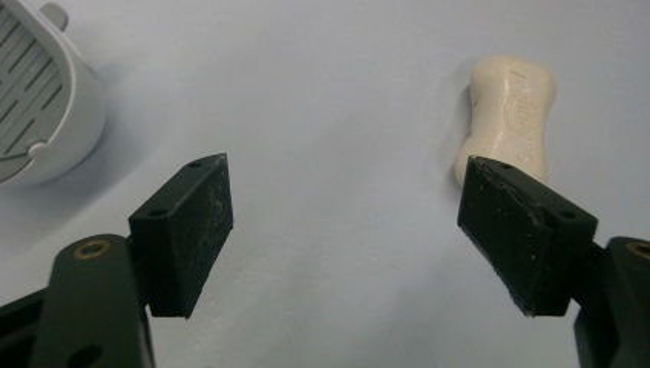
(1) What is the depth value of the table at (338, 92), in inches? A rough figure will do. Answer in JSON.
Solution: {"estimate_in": 9}
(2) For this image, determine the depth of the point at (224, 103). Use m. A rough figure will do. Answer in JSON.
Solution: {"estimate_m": 0.22}
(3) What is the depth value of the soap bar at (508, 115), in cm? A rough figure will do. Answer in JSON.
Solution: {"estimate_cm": 18}
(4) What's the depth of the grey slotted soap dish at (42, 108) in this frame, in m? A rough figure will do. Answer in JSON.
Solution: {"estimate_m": 0.18}
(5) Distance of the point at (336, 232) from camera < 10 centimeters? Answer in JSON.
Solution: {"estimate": false}
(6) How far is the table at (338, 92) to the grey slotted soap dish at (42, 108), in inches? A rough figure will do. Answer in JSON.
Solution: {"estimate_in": 7}
